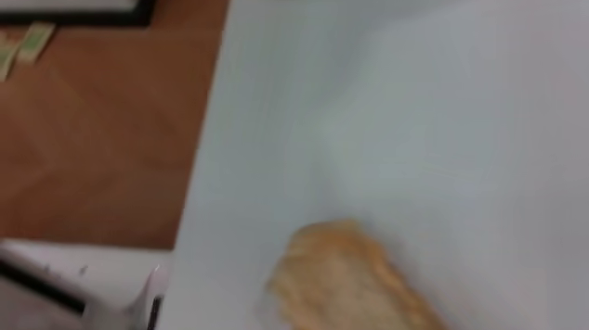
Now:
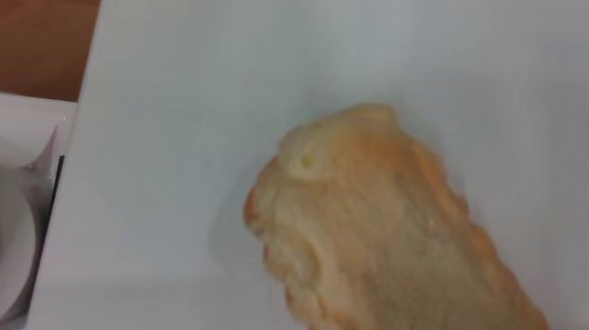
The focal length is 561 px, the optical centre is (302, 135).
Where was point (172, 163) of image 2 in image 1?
[232, 267]
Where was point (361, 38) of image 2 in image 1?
[351, 179]
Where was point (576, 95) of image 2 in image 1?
[498, 207]
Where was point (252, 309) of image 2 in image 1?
out of view
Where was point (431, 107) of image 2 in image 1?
[399, 220]
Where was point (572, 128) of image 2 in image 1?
[497, 228]
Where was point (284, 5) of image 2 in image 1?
[301, 163]
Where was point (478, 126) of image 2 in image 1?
[432, 231]
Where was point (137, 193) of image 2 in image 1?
[210, 288]
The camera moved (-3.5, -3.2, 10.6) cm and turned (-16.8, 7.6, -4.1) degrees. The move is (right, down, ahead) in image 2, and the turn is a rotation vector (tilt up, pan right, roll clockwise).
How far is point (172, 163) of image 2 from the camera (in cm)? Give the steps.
Same point in image 1: (232, 267)
Lens distortion: small
Without the rotation = (232, 267) rotated by (16.8, -7.6, 4.1) degrees = (153, 93)
Parallax in y = 93 − 163 = -70 px
Pixels from centre = 93 − 135 = -42 px
Depth = (focal length × move down − pixels from centre × move ahead) / parallax = (561 × (-3.2) − (-42) × 10.6) / (-70) = (-1795.2 − (-445.2)) / (-70) = -1350 / (-70) = 19.3 cm
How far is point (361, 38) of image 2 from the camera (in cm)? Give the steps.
Same point in image 1: (351, 179)
Lens distortion: small
Without the rotation = (351, 179) rotated by (16.8, -7.6, 4.1) degrees = (279, 13)
Parallax in x = 279 − 361 = -82 px
Pixels from centre = 279 − 302 = -23 px
Depth = (focal length × move right − pixels from centre × move ahead) / parallax = (561 × (-3.5) − (-23) × 10.6) / (-82) = (-1963.5 − (-243.8)) / (-82) = -1719.7 / (-82) = 21.0 cm
